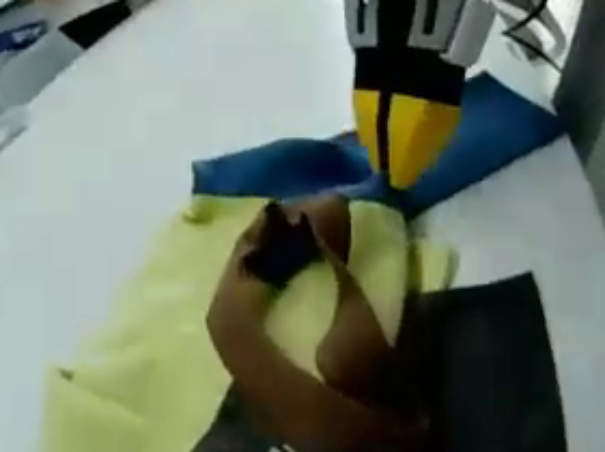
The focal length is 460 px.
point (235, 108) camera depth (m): 0.440
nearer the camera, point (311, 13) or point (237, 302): point (237, 302)
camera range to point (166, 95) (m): 0.567
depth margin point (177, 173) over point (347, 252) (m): 0.185
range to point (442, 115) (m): 0.191
